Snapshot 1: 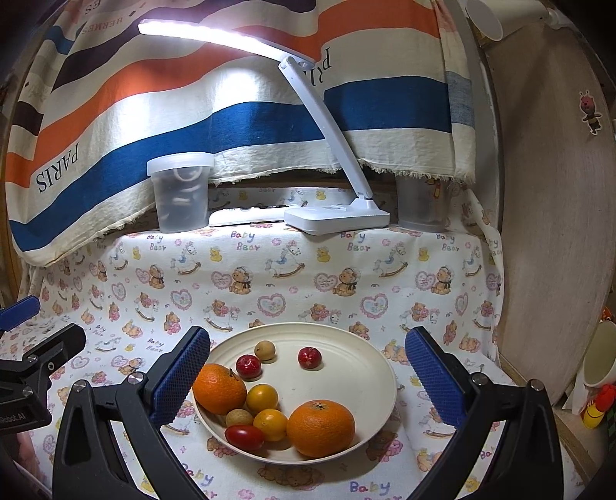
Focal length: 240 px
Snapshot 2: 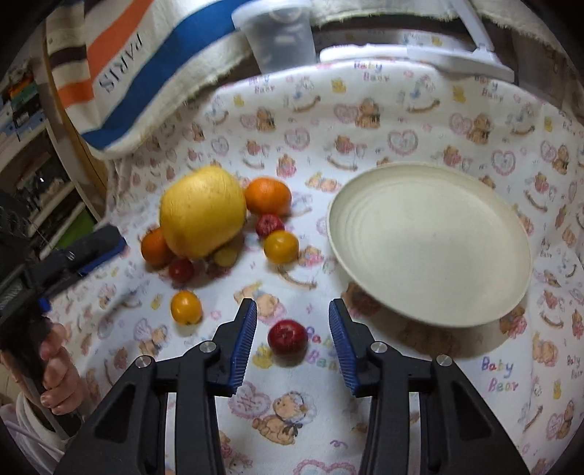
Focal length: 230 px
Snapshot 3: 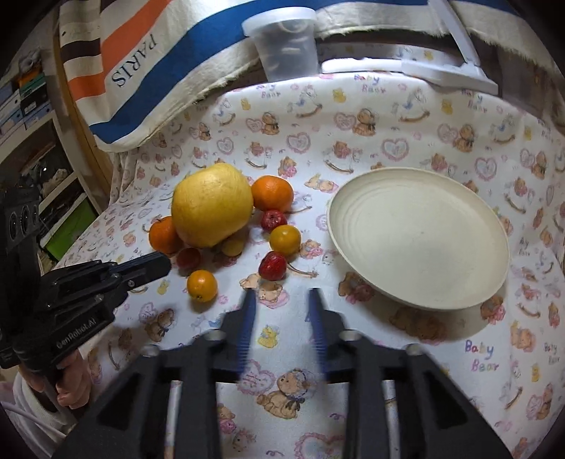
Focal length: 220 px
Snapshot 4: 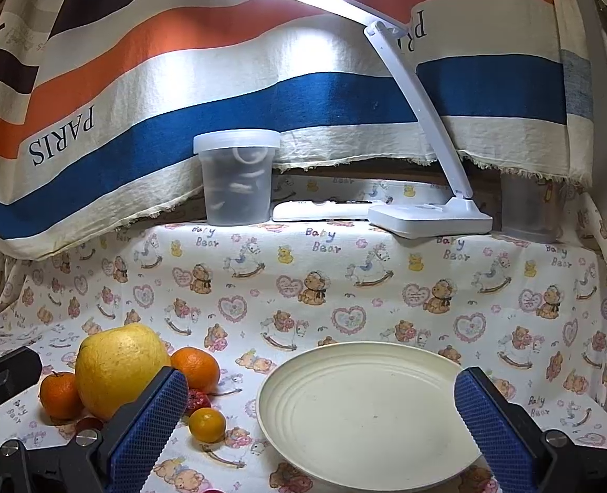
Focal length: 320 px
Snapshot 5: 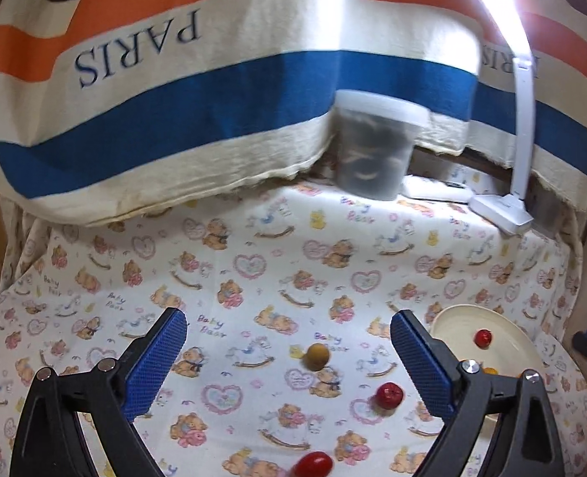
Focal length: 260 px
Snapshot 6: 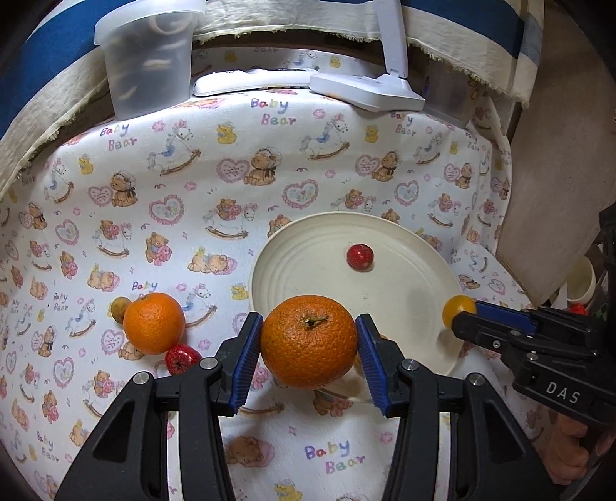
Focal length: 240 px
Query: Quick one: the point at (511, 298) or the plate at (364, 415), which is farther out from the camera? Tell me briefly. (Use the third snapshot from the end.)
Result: The point at (511, 298) is further away.
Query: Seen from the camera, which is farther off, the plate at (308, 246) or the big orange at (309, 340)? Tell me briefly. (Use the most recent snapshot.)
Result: The plate.
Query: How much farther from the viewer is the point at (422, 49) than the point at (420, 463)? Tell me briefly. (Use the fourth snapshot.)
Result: Approximately 10.6 cm.
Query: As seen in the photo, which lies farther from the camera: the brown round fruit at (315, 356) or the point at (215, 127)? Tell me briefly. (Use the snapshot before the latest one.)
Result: the brown round fruit at (315, 356)
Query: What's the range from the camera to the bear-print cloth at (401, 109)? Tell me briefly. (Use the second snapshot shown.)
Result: Depth: 18.3 cm.
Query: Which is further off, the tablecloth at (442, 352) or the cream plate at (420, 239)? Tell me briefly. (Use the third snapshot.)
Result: The cream plate lies farther out.
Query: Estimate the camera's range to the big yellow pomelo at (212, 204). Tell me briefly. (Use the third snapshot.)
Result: About 17.6 cm from the camera.
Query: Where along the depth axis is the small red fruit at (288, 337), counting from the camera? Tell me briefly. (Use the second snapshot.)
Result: The depth is 12.8 cm.
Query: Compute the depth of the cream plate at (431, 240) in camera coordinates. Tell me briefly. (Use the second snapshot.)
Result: The cream plate at (431, 240) sits about 16.7 cm away.
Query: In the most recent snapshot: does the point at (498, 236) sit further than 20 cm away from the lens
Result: yes
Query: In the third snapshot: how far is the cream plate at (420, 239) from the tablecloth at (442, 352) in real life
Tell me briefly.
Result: It comes to 10.8 cm.
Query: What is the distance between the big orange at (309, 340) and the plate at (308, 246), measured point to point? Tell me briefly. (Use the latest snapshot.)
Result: Close to 14.3 cm.
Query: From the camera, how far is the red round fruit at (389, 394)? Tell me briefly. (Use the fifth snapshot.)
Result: Close to 18.4 cm.
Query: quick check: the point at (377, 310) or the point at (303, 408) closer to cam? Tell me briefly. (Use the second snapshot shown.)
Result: The point at (303, 408), by the look of it.
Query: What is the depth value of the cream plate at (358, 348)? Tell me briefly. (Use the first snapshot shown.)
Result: Looks like 25.4 cm.
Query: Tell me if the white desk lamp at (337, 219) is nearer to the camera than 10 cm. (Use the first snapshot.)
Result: no
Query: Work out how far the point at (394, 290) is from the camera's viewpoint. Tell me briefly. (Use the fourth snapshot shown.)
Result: 31.3 cm.
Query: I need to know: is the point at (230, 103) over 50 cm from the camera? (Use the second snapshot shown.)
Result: no
